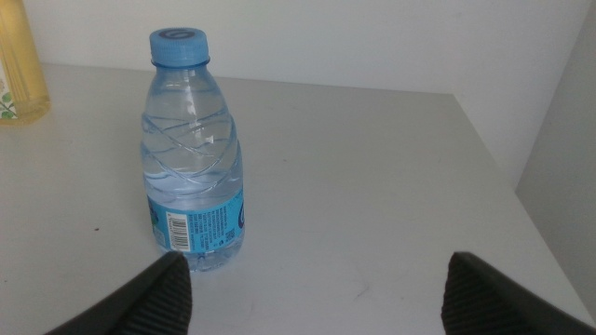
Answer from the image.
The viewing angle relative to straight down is 58°.
